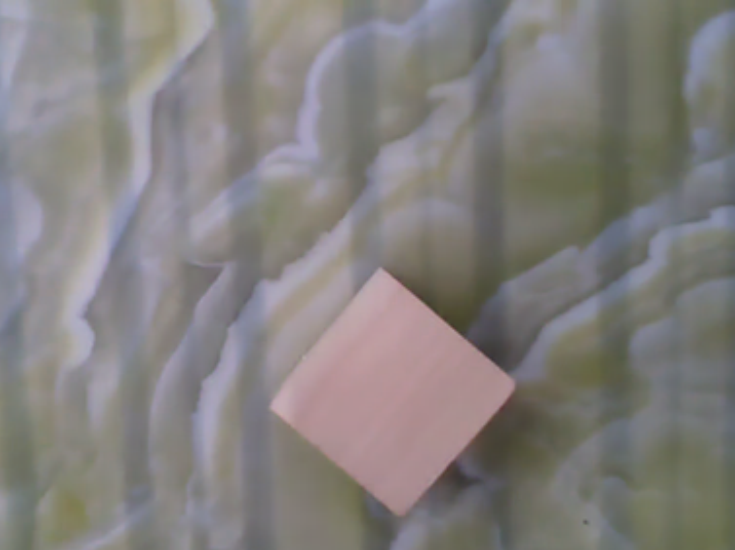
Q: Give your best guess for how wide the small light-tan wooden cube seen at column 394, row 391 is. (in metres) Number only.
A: 0.049
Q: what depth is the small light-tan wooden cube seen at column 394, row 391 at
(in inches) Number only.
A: 9.6
